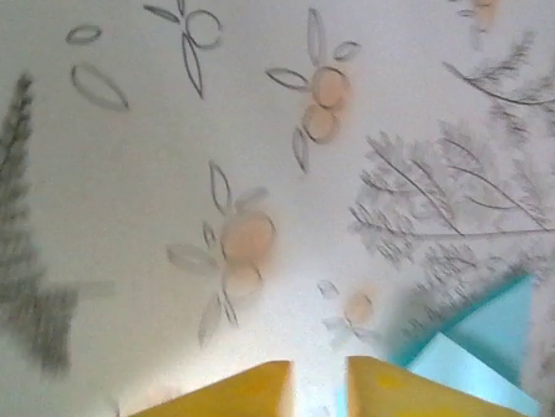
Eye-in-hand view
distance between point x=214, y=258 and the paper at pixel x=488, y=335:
119 mm
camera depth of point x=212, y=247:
98 mm
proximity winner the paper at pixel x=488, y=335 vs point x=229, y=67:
Point x=229, y=67
